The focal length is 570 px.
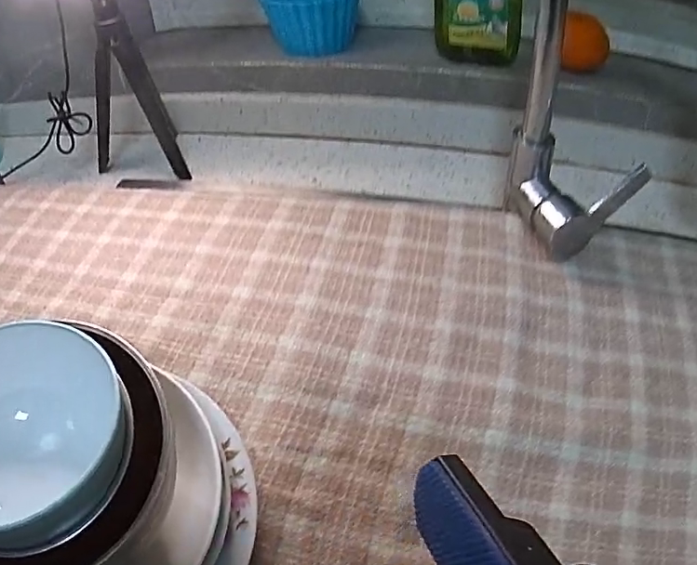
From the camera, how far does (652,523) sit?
0.950ft

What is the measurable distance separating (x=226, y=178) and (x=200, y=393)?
0.305m

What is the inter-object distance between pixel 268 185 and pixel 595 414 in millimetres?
371

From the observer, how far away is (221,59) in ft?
1.943

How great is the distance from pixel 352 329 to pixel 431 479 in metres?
0.274

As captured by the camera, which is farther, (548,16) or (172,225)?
(172,225)

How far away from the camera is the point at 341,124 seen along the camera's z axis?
603mm

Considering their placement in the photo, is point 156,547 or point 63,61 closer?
point 156,547

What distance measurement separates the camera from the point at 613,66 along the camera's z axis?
0.566 meters

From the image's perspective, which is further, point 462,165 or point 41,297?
point 462,165

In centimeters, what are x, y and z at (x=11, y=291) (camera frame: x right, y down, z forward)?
(-27.8, 0.6, 41.9)

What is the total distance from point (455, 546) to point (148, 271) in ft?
1.249

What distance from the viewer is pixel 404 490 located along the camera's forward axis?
312 mm

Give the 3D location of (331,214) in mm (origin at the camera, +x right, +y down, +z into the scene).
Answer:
(-13, -57, 480)

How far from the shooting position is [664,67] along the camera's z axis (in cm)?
57.6

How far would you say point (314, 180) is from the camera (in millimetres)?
566

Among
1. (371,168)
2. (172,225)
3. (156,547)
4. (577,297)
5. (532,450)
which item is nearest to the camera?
(156,547)

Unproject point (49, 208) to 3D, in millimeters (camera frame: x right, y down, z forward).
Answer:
(-285, -75, 498)

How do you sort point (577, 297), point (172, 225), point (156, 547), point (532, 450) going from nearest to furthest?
point (156, 547)
point (532, 450)
point (577, 297)
point (172, 225)

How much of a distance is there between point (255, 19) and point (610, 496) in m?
0.629

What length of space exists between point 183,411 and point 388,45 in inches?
18.60

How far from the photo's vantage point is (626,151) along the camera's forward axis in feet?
1.818

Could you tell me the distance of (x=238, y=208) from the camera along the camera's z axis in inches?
19.14
